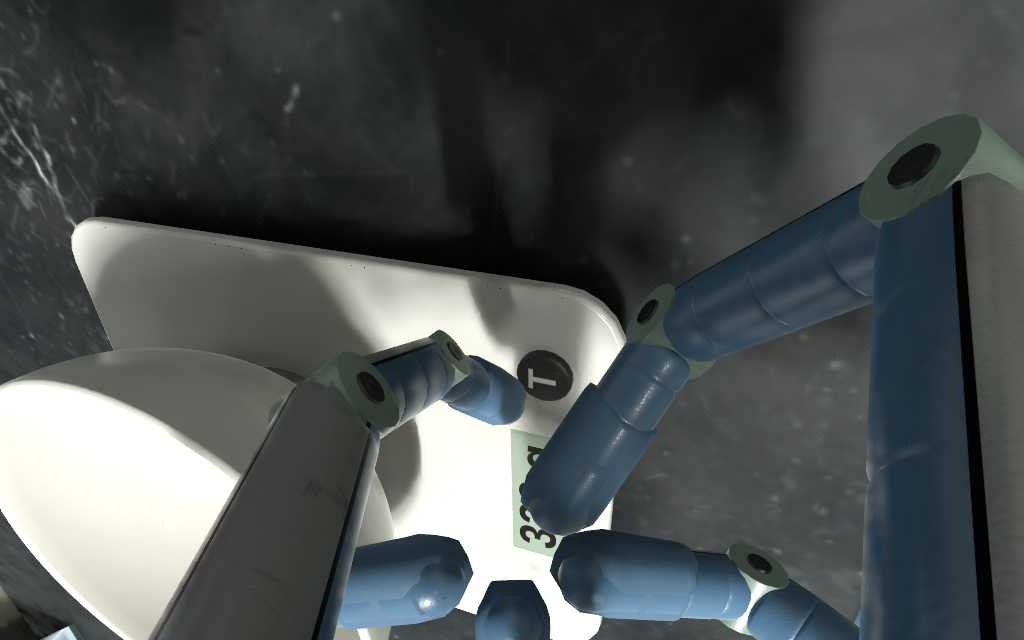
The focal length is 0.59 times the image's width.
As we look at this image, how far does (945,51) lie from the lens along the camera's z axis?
13.2 centimetres

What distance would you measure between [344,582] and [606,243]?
0.137 meters

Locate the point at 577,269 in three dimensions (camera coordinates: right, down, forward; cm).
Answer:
(2.0, -1.6, 18.9)

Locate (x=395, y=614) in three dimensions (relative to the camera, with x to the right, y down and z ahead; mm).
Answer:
(-21, 54, 112)

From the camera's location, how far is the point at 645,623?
0.864ft

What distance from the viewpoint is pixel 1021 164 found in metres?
0.062

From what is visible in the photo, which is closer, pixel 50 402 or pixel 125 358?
pixel 125 358

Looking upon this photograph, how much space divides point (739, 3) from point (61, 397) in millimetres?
236

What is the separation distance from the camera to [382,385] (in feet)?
0.314

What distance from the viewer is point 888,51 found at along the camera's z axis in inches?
5.34

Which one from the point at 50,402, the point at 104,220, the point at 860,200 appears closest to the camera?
the point at 860,200

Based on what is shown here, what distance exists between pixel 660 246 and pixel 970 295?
12.7 centimetres

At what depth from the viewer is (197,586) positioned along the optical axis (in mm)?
53

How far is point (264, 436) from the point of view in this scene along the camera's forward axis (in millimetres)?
77

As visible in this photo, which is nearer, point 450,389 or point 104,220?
point 450,389

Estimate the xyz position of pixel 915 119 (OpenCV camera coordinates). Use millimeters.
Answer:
(92, -46, 140)

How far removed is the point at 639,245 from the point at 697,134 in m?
0.035

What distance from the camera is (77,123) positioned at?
23.0cm

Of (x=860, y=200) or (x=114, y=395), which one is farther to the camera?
(x=114, y=395)

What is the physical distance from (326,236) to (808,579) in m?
0.211

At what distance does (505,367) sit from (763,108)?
103mm

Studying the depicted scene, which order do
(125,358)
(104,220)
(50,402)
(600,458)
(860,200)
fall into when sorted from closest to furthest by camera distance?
(860,200) → (600,458) → (125,358) → (50,402) → (104,220)

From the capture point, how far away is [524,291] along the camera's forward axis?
17.8 centimetres
